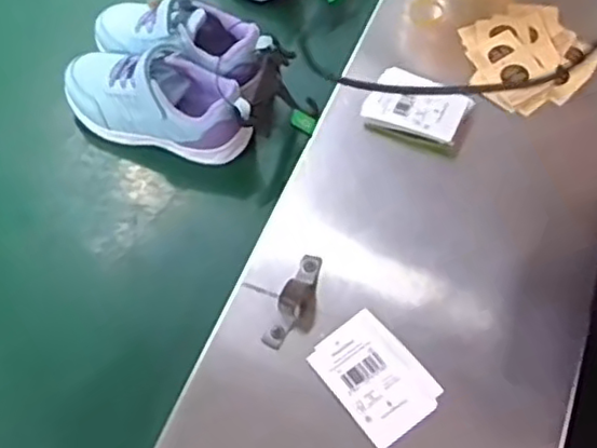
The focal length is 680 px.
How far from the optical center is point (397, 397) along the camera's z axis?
0.465m

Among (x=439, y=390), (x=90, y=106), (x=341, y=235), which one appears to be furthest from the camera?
(x=90, y=106)

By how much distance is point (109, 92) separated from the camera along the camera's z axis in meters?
0.583

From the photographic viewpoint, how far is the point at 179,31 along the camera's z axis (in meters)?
0.590

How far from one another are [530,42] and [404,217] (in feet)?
0.688

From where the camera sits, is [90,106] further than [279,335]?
Yes

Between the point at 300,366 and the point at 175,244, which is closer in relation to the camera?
the point at 300,366

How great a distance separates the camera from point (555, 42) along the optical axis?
0.622 metres

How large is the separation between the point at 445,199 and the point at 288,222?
0.124 m

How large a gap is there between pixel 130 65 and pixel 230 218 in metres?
0.162

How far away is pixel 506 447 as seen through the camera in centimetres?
45.8

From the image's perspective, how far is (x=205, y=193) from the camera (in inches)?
23.34

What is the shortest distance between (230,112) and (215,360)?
20.1 cm

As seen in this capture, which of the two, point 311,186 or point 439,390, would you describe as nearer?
point 439,390

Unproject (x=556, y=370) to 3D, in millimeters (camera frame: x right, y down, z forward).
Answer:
(173, 99, 480)

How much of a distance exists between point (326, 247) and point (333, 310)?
0.173ft

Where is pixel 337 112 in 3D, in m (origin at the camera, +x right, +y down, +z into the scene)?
(0.033, -0.095, 0.589)

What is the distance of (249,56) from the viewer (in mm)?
590

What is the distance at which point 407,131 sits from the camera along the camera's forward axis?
574 mm

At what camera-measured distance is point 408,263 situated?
0.522m

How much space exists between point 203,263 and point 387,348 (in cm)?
16.8

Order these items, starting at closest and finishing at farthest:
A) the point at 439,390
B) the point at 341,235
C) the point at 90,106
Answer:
the point at 439,390, the point at 341,235, the point at 90,106

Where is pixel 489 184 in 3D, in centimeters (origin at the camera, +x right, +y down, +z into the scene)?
(15.3, -3.2, 56.4)
